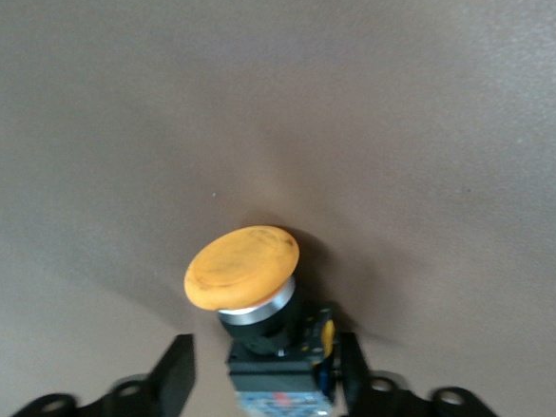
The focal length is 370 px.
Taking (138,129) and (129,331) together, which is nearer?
(138,129)

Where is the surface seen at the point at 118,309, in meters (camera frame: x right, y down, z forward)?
(-0.075, 0.048, 0.175)

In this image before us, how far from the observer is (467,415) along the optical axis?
95 millimetres

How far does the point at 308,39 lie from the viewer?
102 mm

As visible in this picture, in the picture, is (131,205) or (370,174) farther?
(131,205)

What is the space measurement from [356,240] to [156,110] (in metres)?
0.081

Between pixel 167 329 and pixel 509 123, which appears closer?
pixel 509 123

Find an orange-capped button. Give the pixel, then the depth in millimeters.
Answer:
(241, 267), 118 millimeters

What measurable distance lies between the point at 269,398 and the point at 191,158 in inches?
3.65

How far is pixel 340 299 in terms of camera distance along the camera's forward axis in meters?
0.143

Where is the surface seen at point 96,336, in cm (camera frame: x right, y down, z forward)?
(-9.2, 6.5, 18.9)

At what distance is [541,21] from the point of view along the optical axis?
0.288 feet

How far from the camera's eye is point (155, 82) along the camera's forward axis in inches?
4.65

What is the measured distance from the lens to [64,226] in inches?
6.18

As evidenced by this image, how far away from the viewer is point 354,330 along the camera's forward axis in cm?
14.9

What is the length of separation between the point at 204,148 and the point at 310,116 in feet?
0.124

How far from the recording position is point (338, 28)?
3.89 inches

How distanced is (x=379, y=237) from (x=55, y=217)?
13.1 centimetres
